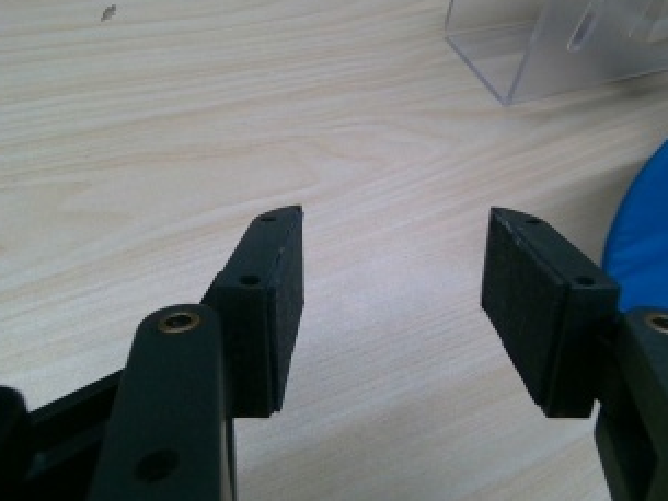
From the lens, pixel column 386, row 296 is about 16.7 centimetres away.
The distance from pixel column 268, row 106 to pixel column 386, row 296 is 11.1 centimetres.
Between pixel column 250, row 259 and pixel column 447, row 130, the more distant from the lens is pixel column 447, row 130.
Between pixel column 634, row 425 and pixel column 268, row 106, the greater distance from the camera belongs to pixel column 268, row 106.
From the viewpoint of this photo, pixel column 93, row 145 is 20.2 centimetres away.
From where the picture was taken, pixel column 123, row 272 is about 16.9 centimetres away.
